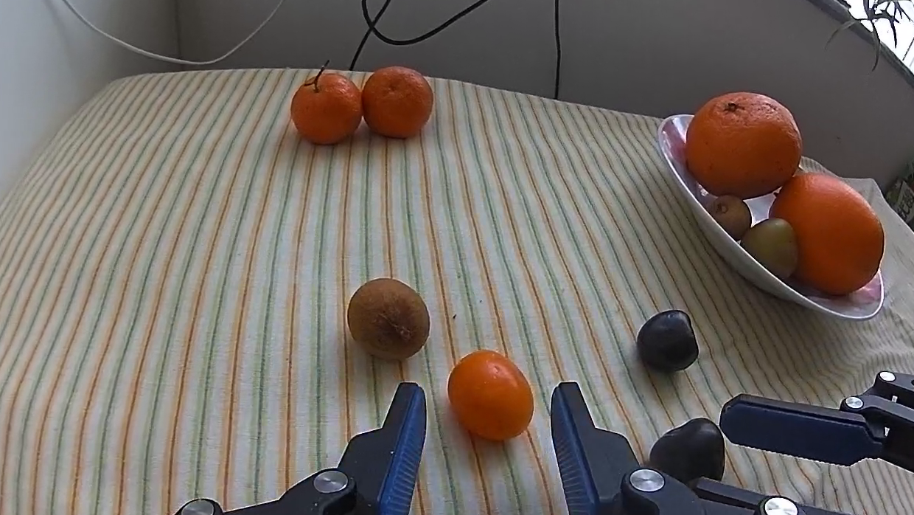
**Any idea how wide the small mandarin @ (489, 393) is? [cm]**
I'd estimate 2.3 centimetres.

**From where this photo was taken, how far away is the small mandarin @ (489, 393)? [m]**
The depth is 0.125 metres.

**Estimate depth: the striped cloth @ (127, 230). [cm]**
Roughly 14.9 centimetres from the viewpoint.

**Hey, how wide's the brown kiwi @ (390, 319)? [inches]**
It's about 1.1 inches across.

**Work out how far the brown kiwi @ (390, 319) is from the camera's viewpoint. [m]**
0.134 metres.

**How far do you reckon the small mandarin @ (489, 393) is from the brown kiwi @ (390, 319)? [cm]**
I get 3.7 centimetres.

